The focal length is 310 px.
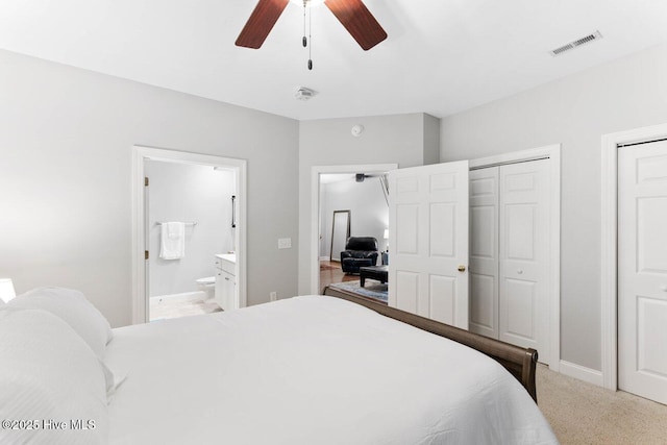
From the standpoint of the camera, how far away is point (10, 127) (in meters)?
2.29

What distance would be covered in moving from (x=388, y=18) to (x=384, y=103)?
4.51ft

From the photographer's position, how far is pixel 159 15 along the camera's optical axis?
75.0 inches

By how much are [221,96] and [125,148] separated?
3.29 feet

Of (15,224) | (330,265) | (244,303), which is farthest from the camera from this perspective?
(330,265)

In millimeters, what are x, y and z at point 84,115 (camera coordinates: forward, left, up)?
(2555, 2027, 875)

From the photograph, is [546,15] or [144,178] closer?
[546,15]

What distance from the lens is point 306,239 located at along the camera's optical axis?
380cm

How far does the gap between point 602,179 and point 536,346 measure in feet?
5.24

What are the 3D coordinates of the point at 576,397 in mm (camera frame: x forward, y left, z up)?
(2338, -1816, -1306)

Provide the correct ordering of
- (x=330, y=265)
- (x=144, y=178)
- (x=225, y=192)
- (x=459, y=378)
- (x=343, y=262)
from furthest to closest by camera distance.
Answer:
(x=330, y=265) > (x=343, y=262) > (x=225, y=192) > (x=144, y=178) > (x=459, y=378)

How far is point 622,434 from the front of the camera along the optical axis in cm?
193

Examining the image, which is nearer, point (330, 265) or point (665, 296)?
point (665, 296)

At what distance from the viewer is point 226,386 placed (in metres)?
1.10

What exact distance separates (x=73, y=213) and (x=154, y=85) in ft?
4.27

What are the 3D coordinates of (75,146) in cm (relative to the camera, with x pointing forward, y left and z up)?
(251, 207, 61)

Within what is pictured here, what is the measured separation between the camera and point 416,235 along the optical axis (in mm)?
3377

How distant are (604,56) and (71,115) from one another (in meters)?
4.18

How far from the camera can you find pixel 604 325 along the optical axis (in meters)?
2.47

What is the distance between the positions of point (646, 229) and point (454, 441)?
2429 millimetres

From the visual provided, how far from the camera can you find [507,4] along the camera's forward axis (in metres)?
1.82

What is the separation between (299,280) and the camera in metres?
3.83

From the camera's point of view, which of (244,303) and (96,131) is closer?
(96,131)
